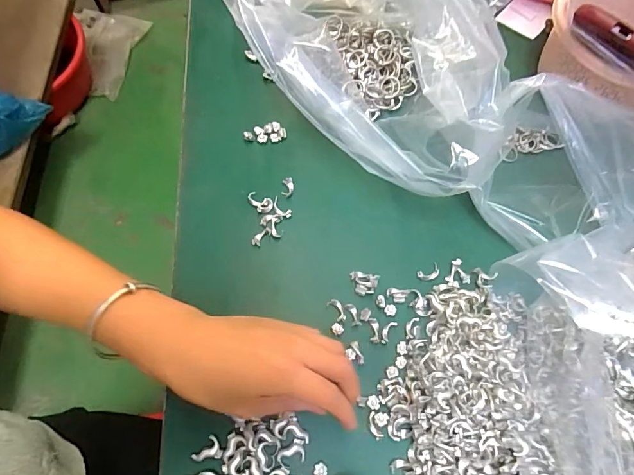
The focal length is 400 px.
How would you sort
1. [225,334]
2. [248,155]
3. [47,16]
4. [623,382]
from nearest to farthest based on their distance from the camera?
[225,334], [623,382], [248,155], [47,16]

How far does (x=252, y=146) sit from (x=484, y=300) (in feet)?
0.84

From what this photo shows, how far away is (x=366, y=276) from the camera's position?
343 millimetres

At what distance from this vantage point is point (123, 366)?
3.536 ft

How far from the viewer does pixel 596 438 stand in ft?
0.92

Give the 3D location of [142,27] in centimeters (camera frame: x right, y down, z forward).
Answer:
(-60.7, -73.2, 139.3)

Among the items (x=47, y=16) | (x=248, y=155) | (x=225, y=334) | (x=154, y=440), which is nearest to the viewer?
(x=225, y=334)

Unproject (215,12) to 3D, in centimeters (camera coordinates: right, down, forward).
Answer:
(-11.7, -25.9, 46.0)

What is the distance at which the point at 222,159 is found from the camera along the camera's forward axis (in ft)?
1.26

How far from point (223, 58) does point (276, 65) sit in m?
0.18

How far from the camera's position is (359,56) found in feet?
1.36

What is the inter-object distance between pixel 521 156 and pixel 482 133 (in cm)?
16.7

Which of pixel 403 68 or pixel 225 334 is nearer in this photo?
pixel 225 334

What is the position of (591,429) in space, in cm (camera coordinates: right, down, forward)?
(19.5, 13.6, 28.4)

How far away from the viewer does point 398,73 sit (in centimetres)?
42.3

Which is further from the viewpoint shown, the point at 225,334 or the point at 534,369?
the point at 534,369

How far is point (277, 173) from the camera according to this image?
38.1cm

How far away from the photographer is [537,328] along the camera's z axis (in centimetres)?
31.8

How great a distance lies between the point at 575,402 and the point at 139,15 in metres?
1.63

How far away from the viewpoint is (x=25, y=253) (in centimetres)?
27.5

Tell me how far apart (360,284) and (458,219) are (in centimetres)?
11.5

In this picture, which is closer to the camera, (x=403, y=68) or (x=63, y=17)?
(x=403, y=68)

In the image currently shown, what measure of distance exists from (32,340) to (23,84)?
0.72 metres
